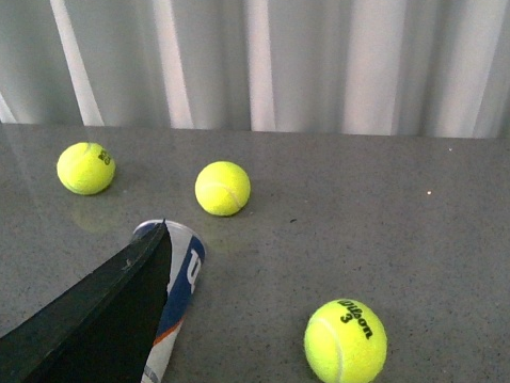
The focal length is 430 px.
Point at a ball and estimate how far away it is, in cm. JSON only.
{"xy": [345, 342], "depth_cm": 32.5}
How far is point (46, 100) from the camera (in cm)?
74.5
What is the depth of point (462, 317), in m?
0.410
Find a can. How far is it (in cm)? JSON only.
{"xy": [179, 282], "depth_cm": 39.6}
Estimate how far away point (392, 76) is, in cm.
67.5
